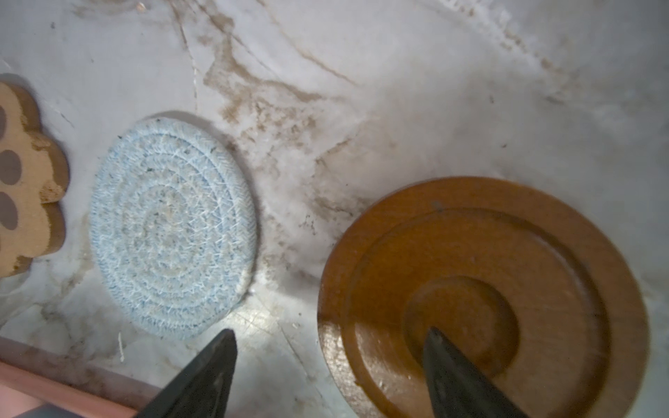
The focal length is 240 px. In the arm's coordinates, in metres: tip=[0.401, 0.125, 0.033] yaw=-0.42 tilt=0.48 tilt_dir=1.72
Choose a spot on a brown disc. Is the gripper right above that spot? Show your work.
Brown disc: at (470, 256)
Where the gripper would land: (328, 337)
Offset right in the picture ≈ 0.052 m
Offset up in the picture ≈ 0.034 m
Picture right, in the arm's axes = (cos(yaw), sin(yaw)) = (cos(-0.42), sin(-0.42)) = (0.913, -0.408)
Picture up, in the arm's axes = (-sin(yaw), cos(yaw)) = (0.408, 0.913)
Move = offset right · picture right + offset up · picture up = 0.052 · (0.913, -0.408) + 0.034 · (0.408, 0.913) = (0.061, 0.010) m
Target = tip + move = (0.401, 0.125) + (0.061, 0.010) = (0.462, 0.135) m
Length of the move = √(0.061² + 0.010²) = 0.062 m
Lined up (within 0.02 m)? 0.062 ≥ 0.02, so no
